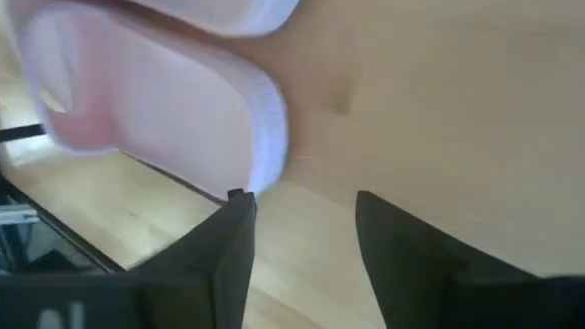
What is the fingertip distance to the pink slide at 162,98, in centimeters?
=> 14.7
